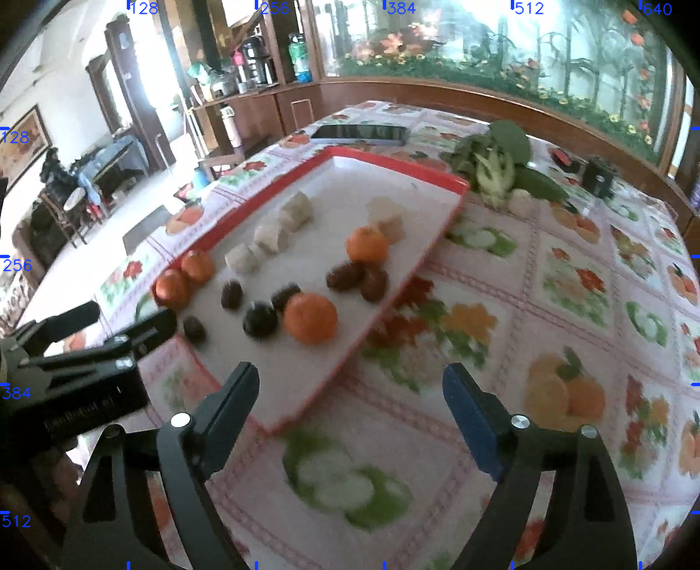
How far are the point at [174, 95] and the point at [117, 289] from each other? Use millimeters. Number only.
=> 4571
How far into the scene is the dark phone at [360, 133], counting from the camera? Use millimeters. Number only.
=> 413
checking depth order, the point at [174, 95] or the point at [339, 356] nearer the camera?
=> point at [339, 356]
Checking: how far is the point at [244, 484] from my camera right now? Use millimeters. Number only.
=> 136
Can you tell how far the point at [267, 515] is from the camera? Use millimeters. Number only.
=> 122
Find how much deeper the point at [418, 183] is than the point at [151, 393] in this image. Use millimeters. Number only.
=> 119
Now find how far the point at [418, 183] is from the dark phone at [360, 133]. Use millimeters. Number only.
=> 197
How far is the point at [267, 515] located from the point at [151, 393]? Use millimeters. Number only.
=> 144
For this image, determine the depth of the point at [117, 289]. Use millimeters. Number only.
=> 257
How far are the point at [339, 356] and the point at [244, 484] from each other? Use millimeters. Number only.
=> 115
